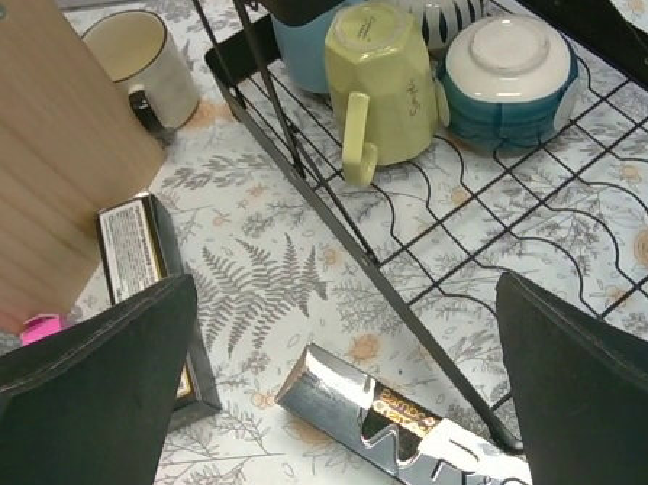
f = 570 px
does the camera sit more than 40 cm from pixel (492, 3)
yes
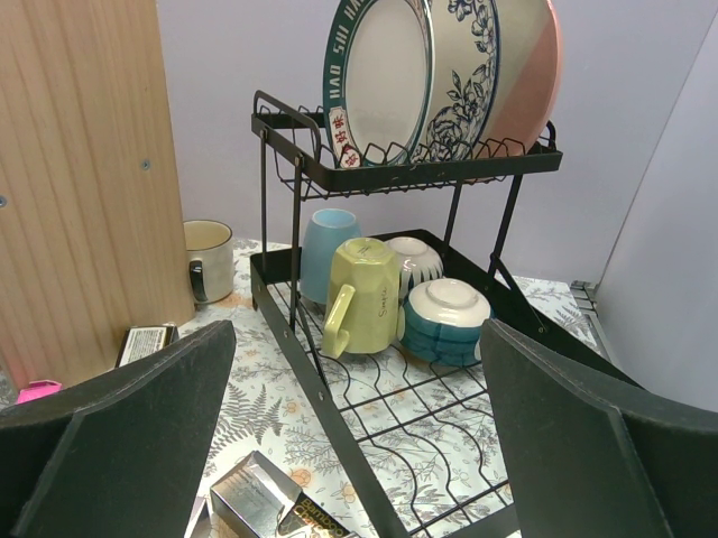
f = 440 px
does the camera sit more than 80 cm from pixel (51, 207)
no
